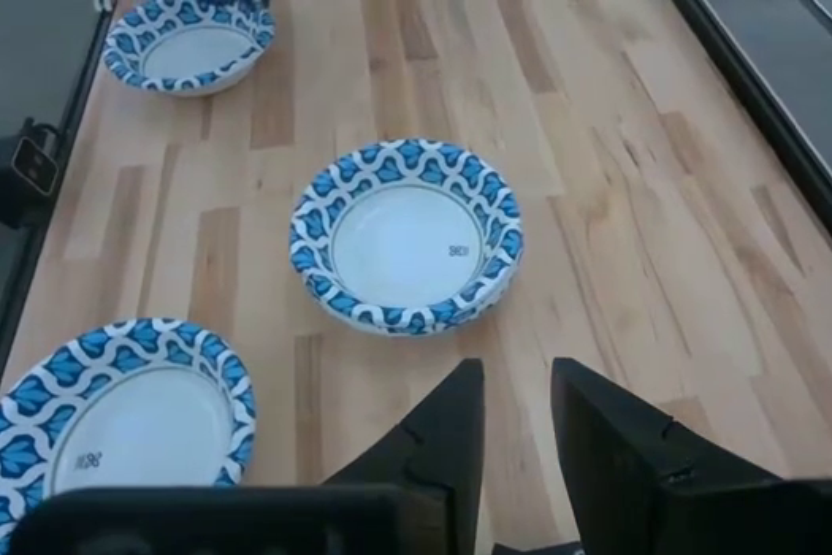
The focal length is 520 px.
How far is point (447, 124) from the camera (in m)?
0.550
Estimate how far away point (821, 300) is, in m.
0.436
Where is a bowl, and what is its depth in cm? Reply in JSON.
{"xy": [404, 222], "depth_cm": 46.2}
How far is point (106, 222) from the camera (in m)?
0.483
